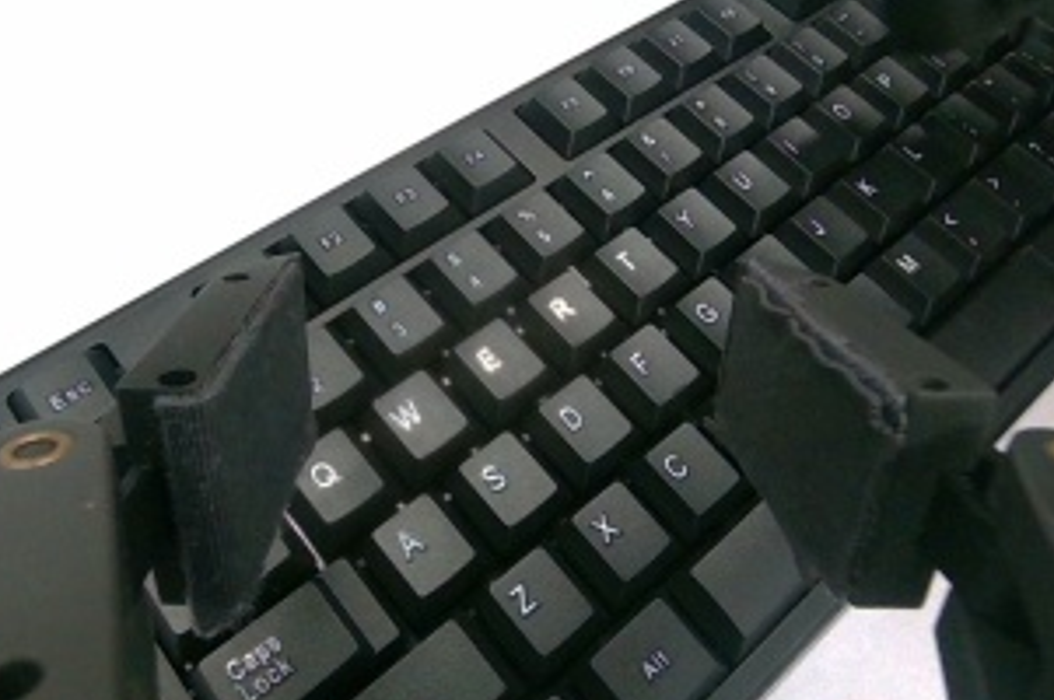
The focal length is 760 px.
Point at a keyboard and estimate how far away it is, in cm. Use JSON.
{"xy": [544, 603], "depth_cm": 12.4}
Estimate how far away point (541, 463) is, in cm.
13.6
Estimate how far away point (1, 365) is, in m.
0.156
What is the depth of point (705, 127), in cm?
17.5
